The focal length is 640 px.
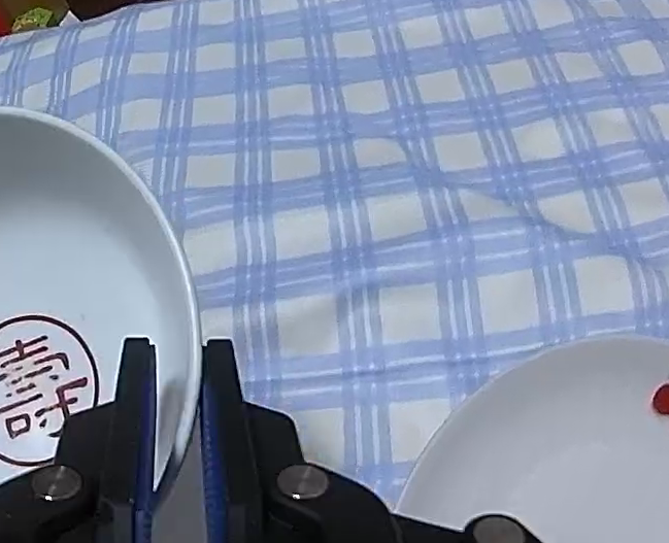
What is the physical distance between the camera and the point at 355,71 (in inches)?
16.38

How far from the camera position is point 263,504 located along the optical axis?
8.2 centimetres

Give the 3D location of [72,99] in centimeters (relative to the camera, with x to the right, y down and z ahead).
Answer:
(-18.9, -12.6, 42.4)

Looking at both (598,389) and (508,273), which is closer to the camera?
(598,389)

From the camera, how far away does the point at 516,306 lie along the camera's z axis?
11.96 inches

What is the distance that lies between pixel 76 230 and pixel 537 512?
22.0 cm

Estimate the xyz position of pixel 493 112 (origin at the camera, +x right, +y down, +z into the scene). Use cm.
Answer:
(10.3, -9.5, 38.3)

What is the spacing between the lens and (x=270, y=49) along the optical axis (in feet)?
1.42

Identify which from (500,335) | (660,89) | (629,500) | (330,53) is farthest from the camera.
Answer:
(330,53)

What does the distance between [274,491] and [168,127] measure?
1.134 feet

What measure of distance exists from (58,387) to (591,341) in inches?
8.30

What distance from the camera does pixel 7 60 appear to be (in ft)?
1.53

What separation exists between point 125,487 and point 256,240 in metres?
0.26

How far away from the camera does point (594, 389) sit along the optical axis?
26.2 centimetres

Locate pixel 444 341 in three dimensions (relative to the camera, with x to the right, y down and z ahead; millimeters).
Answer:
(54, 34, 303)

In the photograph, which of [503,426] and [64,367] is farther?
[503,426]

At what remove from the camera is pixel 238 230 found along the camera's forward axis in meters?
0.34

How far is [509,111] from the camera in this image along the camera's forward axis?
381mm

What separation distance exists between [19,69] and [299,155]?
10.54 inches

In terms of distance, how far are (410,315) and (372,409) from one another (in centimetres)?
4.9

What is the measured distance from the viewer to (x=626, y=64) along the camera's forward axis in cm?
38.8

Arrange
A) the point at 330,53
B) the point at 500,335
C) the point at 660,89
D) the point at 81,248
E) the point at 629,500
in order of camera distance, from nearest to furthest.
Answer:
the point at 81,248
the point at 629,500
the point at 500,335
the point at 660,89
the point at 330,53

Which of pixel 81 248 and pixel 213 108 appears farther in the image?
pixel 213 108
